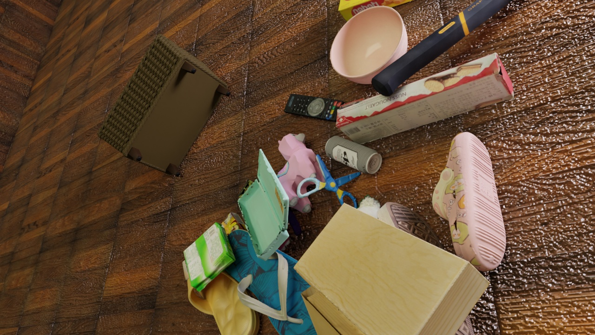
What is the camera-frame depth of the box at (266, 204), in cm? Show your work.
Edges: (259, 149), (266, 260)
Physical size across the line of sight ~ 20.4 cm
Apparent size = sqrt((266 - 259)**2 + (260 - 149)**2) = 111 px
Focal length ~ 430 px
Depth = focal length * physical size / apparent size = 430 * 20.4 / 111 = 79.0 cm
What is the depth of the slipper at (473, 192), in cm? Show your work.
Edges: (456, 134), (484, 271)
Physical size across the line of sight ~ 19.3 cm
Apparent size = sqrt((484 - 456)**2 + (271 - 134)**2) = 140 px
Depth = focal length * physical size / apparent size = 430 * 19.3 / 140 = 59.3 cm
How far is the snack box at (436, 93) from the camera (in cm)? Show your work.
Edges: (339, 129), (507, 73)
Physical size across the line of sight ~ 29.1 cm
Apparent size = sqrt((507 - 339)**2 + (129 - 73)**2) = 177 px
Depth = focal length * physical size / apparent size = 430 * 29.1 / 177 = 70.7 cm
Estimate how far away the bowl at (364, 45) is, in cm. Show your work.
Edges: (335, 71), (400, 15)
Physical size across the line of sight ~ 16.1 cm
Apparent size = sqrt((400 - 335)**2 + (71 - 15)**2) = 86 px
Depth = focal length * physical size / apparent size = 430 * 16.1 / 86 = 80.5 cm
